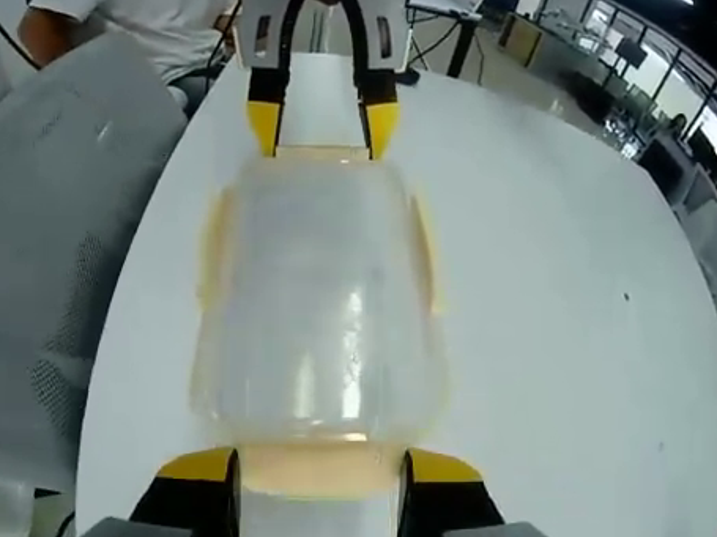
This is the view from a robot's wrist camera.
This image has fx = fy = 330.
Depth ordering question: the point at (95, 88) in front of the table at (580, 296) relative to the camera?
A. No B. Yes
B
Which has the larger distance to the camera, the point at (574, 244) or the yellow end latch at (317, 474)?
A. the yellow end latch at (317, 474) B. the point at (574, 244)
B
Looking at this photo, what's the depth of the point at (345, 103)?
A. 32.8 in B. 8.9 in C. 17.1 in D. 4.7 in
C
